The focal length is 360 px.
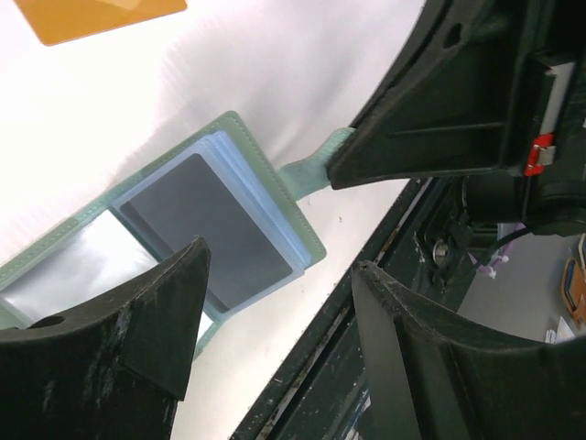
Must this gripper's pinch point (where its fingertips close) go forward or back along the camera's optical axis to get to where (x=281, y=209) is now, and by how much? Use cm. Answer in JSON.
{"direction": "forward", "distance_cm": 4.1}

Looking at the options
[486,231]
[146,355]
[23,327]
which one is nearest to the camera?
[146,355]

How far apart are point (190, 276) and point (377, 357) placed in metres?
0.068

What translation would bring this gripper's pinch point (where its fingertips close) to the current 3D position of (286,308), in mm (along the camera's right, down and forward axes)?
(0, 42, 111)

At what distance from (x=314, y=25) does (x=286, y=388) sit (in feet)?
0.911

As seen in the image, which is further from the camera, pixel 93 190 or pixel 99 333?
pixel 93 190

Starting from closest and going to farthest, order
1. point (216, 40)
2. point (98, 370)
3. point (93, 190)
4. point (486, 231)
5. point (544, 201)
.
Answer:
point (98, 370)
point (93, 190)
point (216, 40)
point (544, 201)
point (486, 231)

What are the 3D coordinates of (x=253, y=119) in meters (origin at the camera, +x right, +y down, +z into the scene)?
(-0.029, -0.071, 0.244)

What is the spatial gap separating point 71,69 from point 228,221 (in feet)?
0.360

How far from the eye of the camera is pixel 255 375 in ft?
0.797

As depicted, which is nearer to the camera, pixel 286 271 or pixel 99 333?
pixel 99 333

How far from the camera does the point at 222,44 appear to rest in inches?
9.04

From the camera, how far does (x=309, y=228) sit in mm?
202

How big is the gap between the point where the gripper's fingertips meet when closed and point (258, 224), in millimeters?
44

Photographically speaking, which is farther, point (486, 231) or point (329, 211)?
point (486, 231)

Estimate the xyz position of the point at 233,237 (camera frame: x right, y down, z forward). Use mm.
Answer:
(-33, 7, 190)

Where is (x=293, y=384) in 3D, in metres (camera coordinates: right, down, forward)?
(-0.001, 0.120, 0.268)

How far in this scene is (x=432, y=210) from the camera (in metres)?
0.371

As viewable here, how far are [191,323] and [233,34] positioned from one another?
0.193 m

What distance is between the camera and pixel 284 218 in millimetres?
192

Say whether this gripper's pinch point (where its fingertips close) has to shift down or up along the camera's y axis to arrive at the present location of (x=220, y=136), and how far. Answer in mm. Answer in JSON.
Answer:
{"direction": "up", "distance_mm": 59}

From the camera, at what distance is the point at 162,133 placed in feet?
0.677

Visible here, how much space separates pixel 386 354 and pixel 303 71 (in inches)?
9.07

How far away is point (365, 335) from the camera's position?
12.5cm

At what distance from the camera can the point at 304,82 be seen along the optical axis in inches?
10.67

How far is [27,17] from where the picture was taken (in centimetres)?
16.9

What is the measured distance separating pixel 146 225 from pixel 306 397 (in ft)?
0.584
